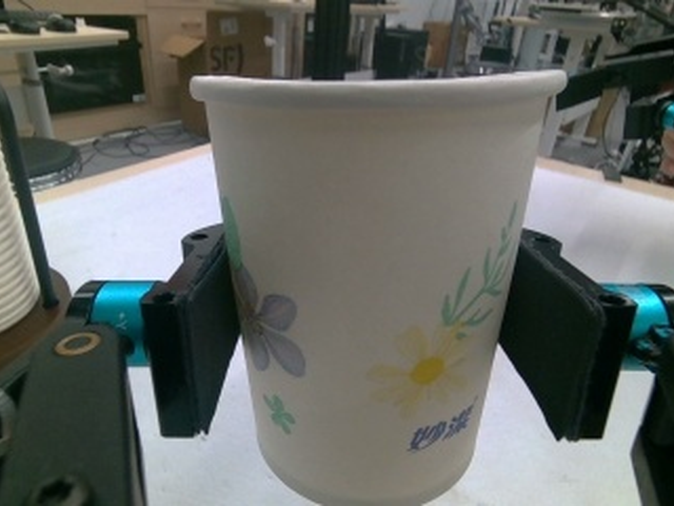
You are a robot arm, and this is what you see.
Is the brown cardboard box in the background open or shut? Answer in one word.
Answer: Open
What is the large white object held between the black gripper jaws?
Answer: It is a paper cup.
How far into the scene is the spot at x=114, y=121, counting from the camera?
Answer: About 2.60 metres.
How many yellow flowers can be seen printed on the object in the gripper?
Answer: One yellow flower
Depth reading at the cup at x=373, y=275?
Answer: About 0.06 metres.
